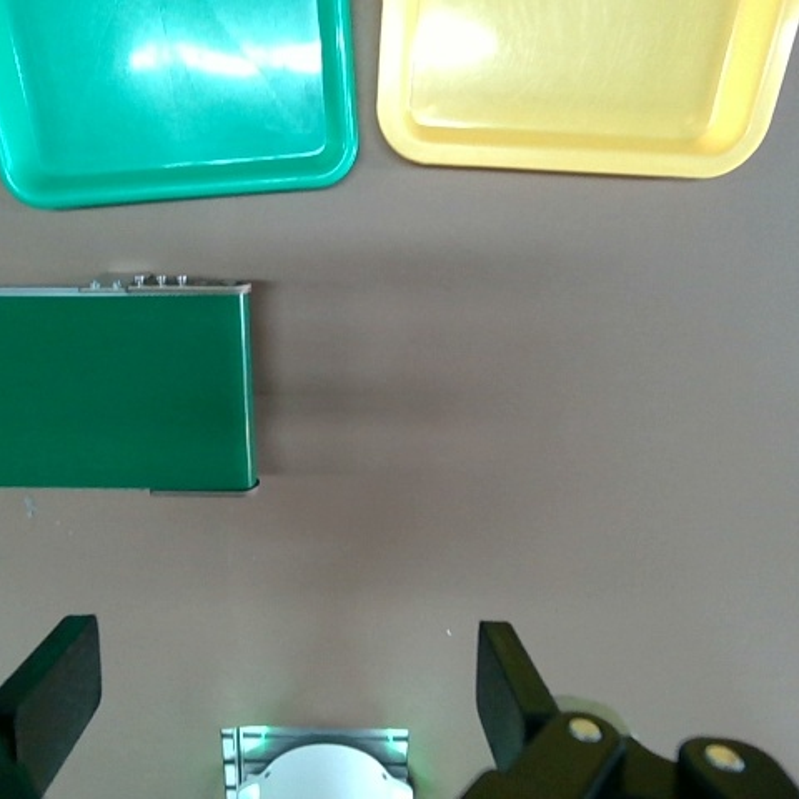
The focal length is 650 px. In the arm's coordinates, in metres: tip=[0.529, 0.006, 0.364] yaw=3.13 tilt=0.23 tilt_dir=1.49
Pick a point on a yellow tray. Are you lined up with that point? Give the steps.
Yellow tray: pixel (616, 87)
Spot straight below the gripper: (324, 320)
Offset right in the image ~ 0.207 m
Offset up in the image ~ 0.164 m
Image right, in the arm's axes = (cos(yaw), sin(yaw)) = (cos(3.13), sin(3.13)) = (-1.000, 0.012)
Image up, in the arm's axes = (-sin(yaw), cos(yaw)) = (-0.012, -1.000)
Move = offset right * image right + offset up * image up = 0.207 * (-1.000, 0.012) + 0.164 * (-0.012, -1.000) = (-0.209, -0.162) m
Goal = tip + move = (0.529, 0.006) + (-0.209, -0.162) = (0.320, -0.156) m
Length of the move = sqrt((-0.209)**2 + (-0.162)**2) = 0.264 m
Lined up (within 0.02 m)? 0.264 >= 0.02, so no
